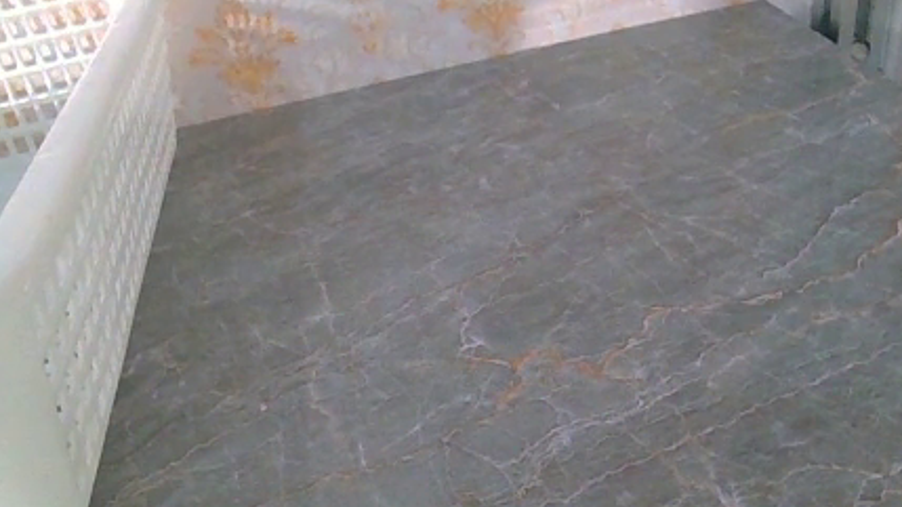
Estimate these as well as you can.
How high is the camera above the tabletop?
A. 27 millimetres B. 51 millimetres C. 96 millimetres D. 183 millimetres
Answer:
D.
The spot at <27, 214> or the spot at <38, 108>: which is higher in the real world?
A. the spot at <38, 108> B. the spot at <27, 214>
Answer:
B.
